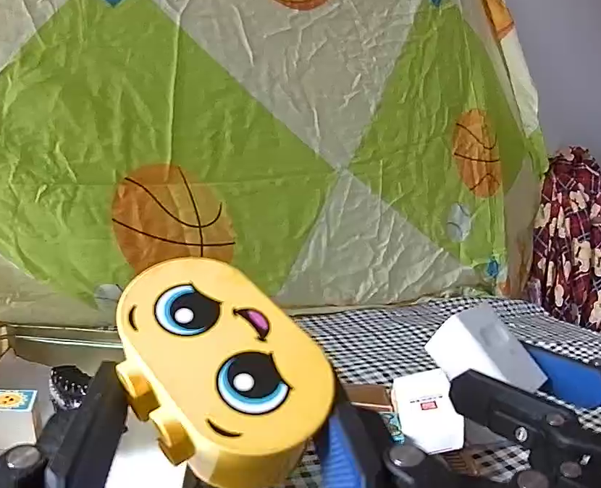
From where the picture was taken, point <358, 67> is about 24.8 in away.
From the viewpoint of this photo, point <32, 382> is 12.3 in away.
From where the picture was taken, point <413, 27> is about 26.8 in away.
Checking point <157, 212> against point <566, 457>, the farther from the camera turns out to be point <157, 212>.
